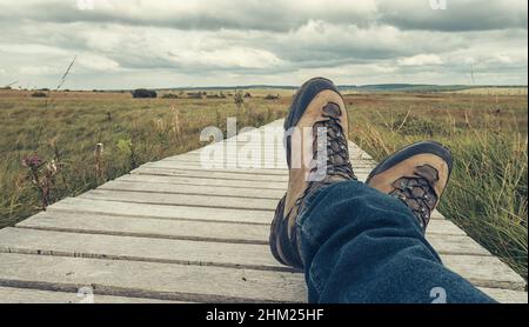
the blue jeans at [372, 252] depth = 86.7 cm
